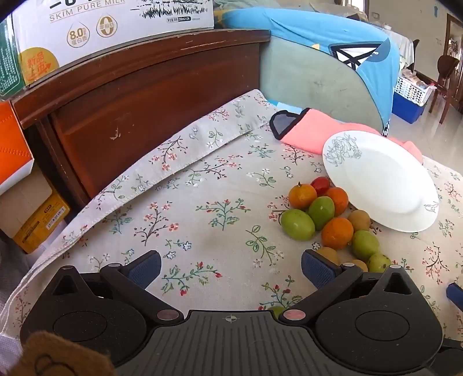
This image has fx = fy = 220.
Suppose the picture is shown in a mirror. Does the white plate at (385,182) then appear on the right?

No

If the photo were rotated a quarter turn counterclockwise, would the orange at (338,231) end up nearer the bottom or top?

Top

